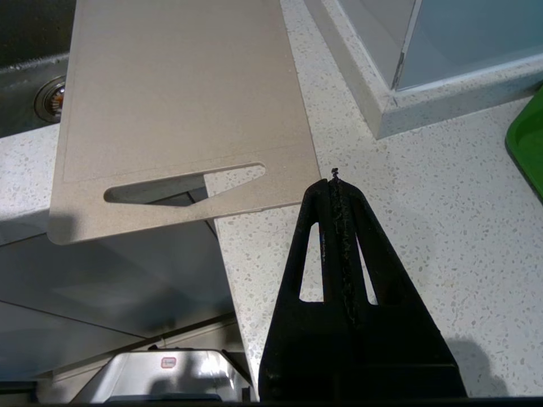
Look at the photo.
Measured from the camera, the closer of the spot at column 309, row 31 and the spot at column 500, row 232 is the spot at column 500, row 232.
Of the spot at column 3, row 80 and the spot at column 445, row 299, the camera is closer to the spot at column 445, row 299.
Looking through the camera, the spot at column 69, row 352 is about 0.911m away.
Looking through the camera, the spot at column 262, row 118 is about 0.362m away.
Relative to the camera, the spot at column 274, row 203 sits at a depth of 0.324m.
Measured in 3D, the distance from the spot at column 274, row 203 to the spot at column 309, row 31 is 0.212m.
